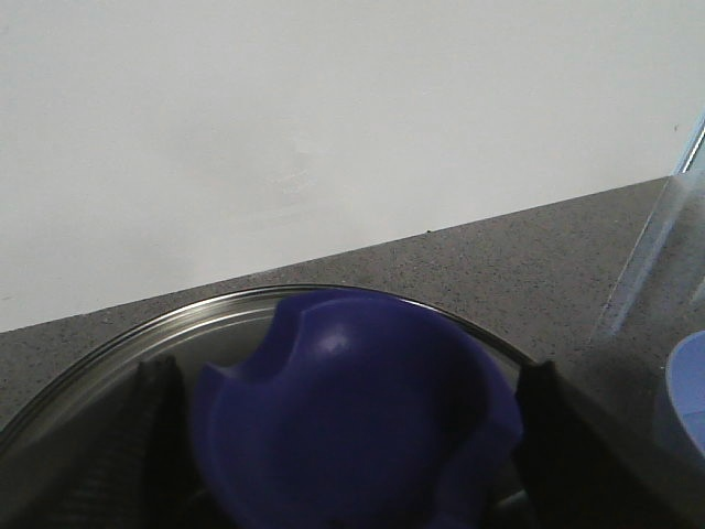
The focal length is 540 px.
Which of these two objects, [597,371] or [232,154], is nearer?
[232,154]

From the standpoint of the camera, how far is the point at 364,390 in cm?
11.2

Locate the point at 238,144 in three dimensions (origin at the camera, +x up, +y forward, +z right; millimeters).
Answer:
(64, 354, -75)

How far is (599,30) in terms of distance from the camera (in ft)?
1.52

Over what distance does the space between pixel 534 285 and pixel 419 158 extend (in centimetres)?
14.6

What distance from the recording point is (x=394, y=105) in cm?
40.0

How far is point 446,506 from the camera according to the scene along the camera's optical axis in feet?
0.29

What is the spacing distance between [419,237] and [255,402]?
403mm

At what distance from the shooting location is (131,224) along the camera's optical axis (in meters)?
0.35

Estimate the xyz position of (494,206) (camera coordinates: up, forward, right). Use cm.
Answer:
(3.5, 53.1, 13.8)

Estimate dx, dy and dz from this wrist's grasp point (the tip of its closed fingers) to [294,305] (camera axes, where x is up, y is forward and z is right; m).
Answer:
(0.019, 0.003, -0.013)

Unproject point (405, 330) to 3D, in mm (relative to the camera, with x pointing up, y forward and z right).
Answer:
(-19, 120, 12)

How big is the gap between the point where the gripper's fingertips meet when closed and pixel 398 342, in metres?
0.01

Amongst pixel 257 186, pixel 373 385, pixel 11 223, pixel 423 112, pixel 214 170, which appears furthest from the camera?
pixel 423 112

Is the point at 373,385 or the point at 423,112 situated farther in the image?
the point at 423,112

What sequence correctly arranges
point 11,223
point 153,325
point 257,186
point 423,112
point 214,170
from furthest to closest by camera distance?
point 423,112 → point 257,186 → point 214,170 → point 11,223 → point 153,325

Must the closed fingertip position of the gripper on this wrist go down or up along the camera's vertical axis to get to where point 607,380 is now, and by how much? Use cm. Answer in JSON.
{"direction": "down", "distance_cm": 6.3}

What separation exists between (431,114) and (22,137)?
0.898ft

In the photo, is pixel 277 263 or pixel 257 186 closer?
pixel 257 186

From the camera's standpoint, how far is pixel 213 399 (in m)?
0.10

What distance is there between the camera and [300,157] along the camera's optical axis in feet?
1.26

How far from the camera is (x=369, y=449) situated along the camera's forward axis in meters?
0.10

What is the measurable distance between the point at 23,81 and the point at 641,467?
0.31m

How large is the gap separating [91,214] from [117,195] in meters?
0.02

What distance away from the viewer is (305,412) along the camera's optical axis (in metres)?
0.11

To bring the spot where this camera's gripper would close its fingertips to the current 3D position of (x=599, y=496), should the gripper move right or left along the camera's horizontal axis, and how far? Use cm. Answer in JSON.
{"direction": "right", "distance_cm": 3.6}

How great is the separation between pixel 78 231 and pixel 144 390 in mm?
277
